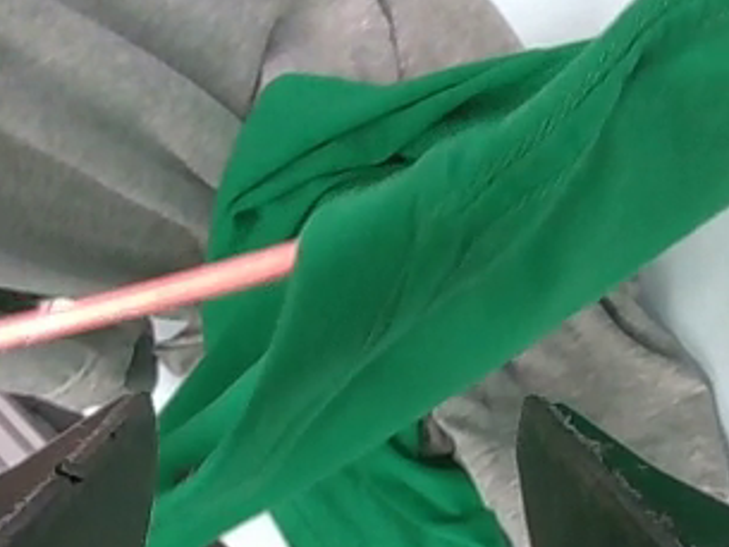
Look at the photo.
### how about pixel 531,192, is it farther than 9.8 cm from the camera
yep

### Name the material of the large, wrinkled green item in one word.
Fabric

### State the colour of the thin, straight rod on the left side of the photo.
The rod is pinkish red.

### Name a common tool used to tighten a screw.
A screwdriver.

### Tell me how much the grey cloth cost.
Can't tell from the photo.

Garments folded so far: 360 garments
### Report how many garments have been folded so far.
So far, 360 garments have been folded.

